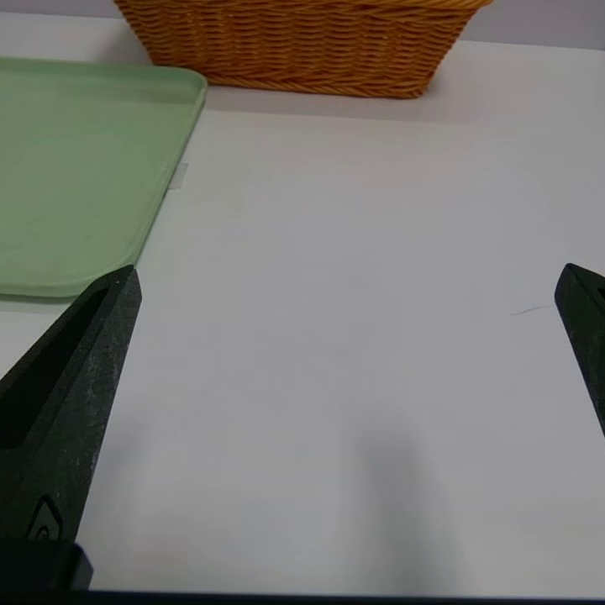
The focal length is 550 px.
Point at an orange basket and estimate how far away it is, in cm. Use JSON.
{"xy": [334, 47], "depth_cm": 40.4}
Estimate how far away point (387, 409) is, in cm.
21.9
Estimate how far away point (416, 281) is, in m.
0.277
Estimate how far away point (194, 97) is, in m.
0.417
